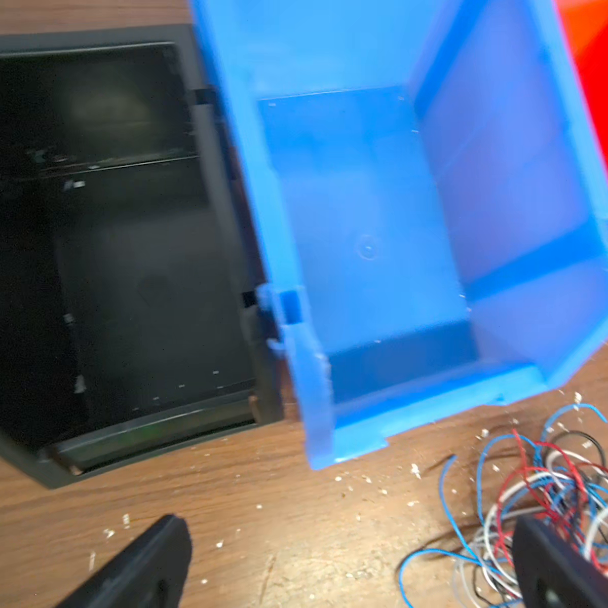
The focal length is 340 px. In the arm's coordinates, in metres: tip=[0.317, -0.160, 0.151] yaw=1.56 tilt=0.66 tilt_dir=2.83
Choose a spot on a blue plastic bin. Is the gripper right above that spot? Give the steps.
Blue plastic bin: pixel (444, 243)
Spot straight below the gripper: (299, 445)
Offset right in the image ~ 0.105 m
Offset up in the image ~ 0.134 m
Image right, in the arm's axes = (cos(yaw), sin(yaw)) = (cos(1.56), sin(1.56)) = (0.011, 1.000)
Image up, in the arm's axes = (-sin(yaw), cos(yaw)) = (-1.000, 0.011)
Move = offset right * image right + offset up * image up = 0.105 * (0.011, 1.000) + 0.134 * (-1.000, 0.011) = (-0.133, 0.106) m
Goal = tip + move = (0.317, -0.160) + (-0.133, 0.106) = (0.184, -0.054) m
Length of the move = sqrt((-0.133)**2 + 0.106**2) = 0.170 m
Lined up (within 0.02 m)? 0.170 >= 0.02, so no
